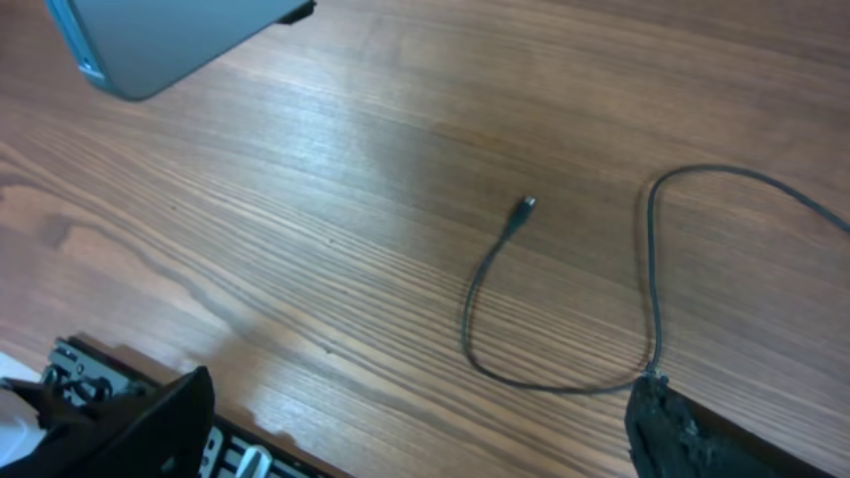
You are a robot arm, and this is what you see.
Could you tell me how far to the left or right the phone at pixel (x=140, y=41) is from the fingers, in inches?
2.5 left
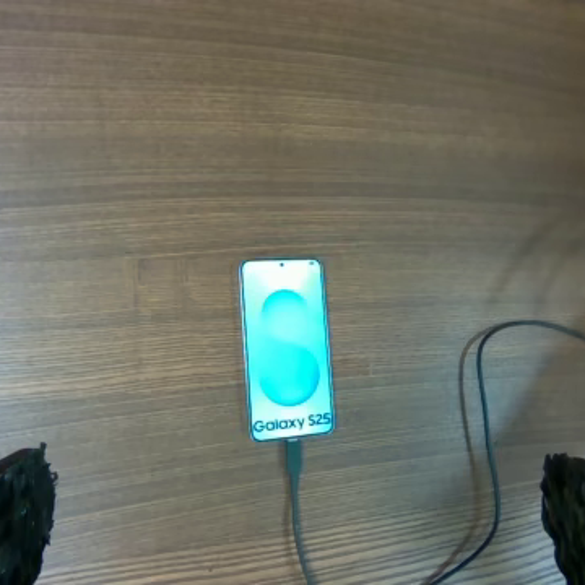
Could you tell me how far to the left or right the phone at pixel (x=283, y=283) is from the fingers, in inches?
0.8 left
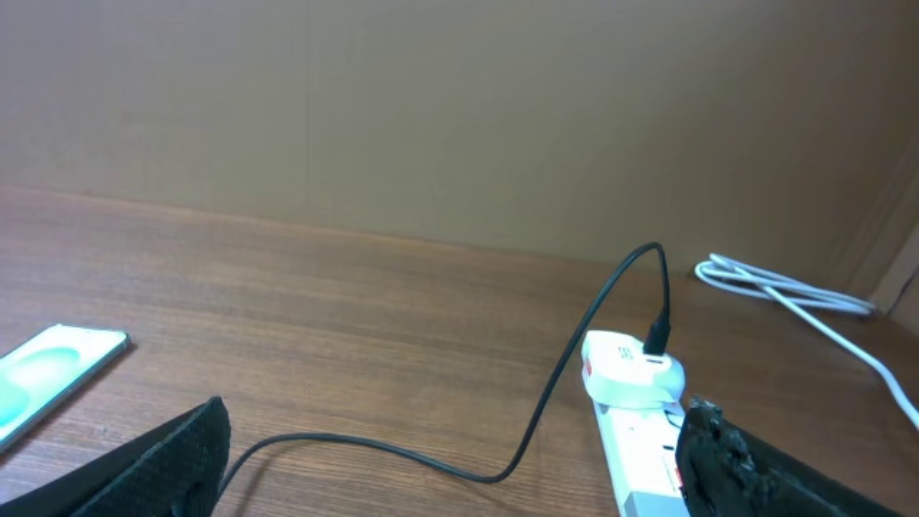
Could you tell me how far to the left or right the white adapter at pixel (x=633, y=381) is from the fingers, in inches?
5.0 right
